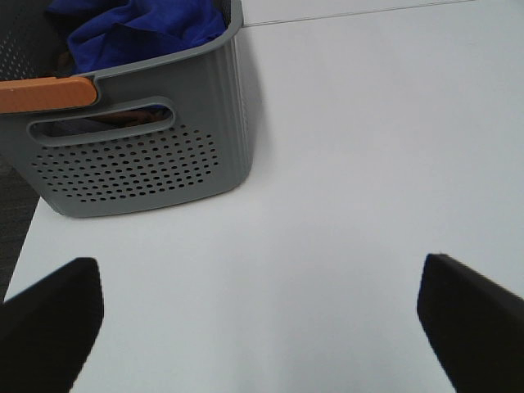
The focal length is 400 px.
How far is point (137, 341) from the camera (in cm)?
36.2
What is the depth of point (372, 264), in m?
0.39
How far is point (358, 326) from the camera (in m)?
0.35
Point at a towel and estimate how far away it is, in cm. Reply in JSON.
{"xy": [111, 33], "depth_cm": 49.2}
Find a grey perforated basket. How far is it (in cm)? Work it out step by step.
Location: (190, 155)
Edge pixels: (38, 193), (239, 86)
Apparent span = √((239 - 38)² + (193 - 86)²) = 228 px
Actual span ≈ 23.0 cm
Distance = focal length × actual span / apparent span = 400 × 23.0 / 228 = 40.4 cm
